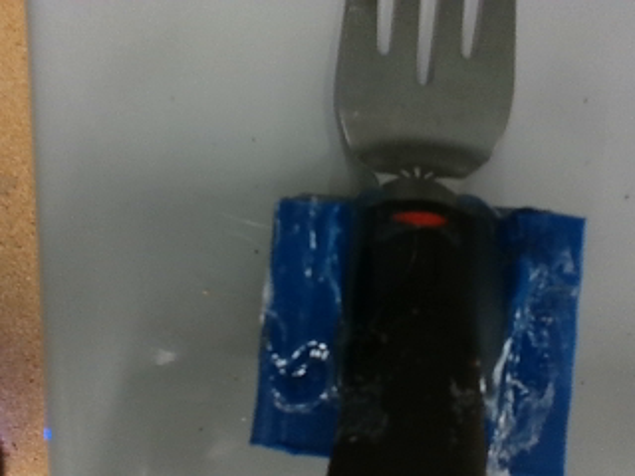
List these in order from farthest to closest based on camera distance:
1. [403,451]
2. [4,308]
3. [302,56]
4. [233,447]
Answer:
[4,308]
[302,56]
[233,447]
[403,451]

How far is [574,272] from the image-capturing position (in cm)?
9.2

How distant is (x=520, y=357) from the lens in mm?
93

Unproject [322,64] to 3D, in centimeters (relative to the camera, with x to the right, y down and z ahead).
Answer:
(-0.1, -4.4, 15.4)

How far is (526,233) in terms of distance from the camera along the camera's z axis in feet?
0.309

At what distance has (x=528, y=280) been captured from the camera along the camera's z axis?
9.3cm

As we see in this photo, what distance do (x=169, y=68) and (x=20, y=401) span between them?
1.022 feet

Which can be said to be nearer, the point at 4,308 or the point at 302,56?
the point at 302,56

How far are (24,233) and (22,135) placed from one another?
71 millimetres

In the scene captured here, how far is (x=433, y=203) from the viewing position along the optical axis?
0.365 feet

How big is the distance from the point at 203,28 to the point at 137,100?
2.5cm

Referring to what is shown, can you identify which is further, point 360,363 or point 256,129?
point 256,129

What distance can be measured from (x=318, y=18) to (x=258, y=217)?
0.055 m

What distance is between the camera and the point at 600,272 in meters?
0.138

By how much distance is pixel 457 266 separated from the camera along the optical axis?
9.9 centimetres

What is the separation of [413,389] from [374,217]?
0.115 feet

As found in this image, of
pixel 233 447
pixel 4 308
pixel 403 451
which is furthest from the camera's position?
pixel 4 308

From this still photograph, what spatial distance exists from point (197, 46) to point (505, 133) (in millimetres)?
81

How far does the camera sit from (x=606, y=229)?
0.459ft

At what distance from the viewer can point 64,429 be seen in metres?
0.141

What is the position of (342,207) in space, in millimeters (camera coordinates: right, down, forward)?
(2, -5, 97)

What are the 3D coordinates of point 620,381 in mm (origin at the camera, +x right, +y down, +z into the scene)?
(63, 31, 132)
